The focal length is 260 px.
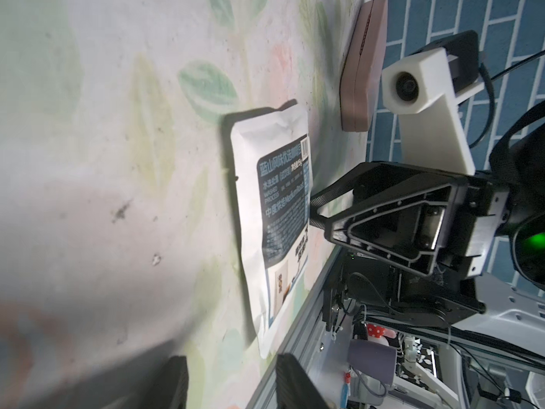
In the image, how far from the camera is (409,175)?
0.212 metres

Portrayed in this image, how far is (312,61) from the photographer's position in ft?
0.661

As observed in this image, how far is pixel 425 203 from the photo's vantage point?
183 mm

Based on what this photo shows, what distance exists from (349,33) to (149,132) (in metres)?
0.307

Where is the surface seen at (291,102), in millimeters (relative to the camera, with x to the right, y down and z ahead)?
(10, -61, 172)

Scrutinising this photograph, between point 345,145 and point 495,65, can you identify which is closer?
point 345,145

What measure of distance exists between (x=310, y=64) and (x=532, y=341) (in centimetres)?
40.5

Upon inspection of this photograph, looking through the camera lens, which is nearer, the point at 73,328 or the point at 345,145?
the point at 73,328

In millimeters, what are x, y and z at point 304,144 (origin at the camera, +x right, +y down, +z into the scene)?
(20, -39, 187)

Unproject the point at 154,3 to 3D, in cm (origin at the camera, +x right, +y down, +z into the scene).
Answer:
(-3.4, -5.3, 7.0)

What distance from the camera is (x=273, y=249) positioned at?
148 millimetres

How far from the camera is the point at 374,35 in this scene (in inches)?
12.30

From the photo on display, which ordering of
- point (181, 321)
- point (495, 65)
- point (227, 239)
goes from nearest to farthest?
point (181, 321) < point (227, 239) < point (495, 65)

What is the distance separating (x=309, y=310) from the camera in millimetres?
274

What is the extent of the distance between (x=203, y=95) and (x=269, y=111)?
5.7cm

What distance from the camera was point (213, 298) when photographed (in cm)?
10.7

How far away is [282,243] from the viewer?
0.523ft

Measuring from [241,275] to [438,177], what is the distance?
0.467 feet

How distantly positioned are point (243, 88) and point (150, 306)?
0.092m

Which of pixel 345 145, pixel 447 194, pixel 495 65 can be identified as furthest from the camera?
pixel 495 65

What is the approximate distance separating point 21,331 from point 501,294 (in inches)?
17.42

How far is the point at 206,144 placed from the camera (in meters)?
0.096

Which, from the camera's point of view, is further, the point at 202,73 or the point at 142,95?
the point at 202,73
